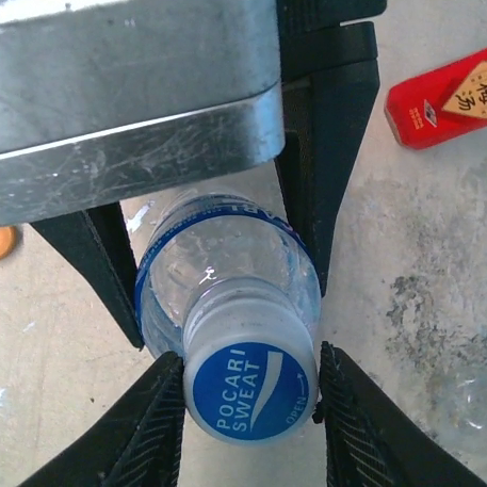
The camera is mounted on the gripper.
[request] need width of the blue-topped white cap
a. 3 cm b. 1 cm c. 6 cm
[reply] a
